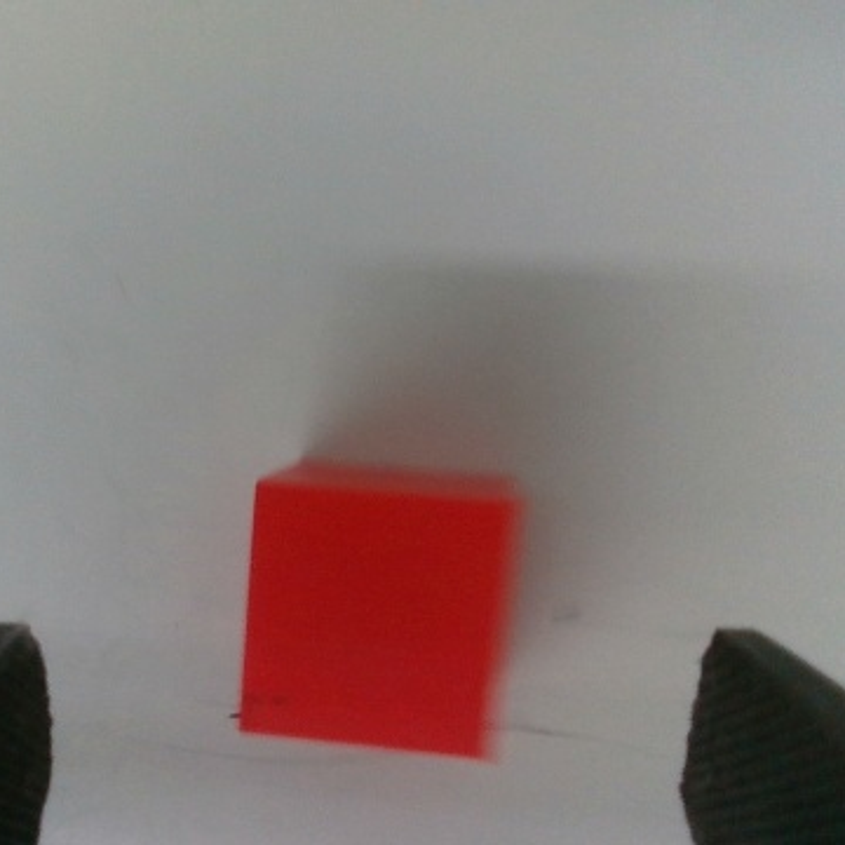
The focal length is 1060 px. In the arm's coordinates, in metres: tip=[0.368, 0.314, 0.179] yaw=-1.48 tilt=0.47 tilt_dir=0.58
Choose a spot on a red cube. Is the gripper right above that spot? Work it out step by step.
Red cube: pixel (386, 543)
Going straight down, the gripper lands at: (447, 615)
Gap right in the image: about -0.012 m
Gap up in the image: about 0.013 m
Image right, in the arm's axes = (cos(yaw), sin(yaw)) = (cos(-1.48), sin(-1.48)) = (0.091, -0.996)
Image up, in the arm's axes = (-sin(yaw), cos(yaw)) = (0.996, 0.091)
Move = gap right * image right + gap up * image up = -0.012 * (0.091, -0.996) + 0.013 * (0.996, 0.091) = (0.012, 0.013) m
New position = tip + move = (0.368, 0.314) + (0.012, 0.013) = (0.380, 0.327) m
Length of the move = sqrt(0.012^2 + 0.013^2) = 0.018 m
Lined up (within 0.02 m)? 0.018 < 0.02, so yes
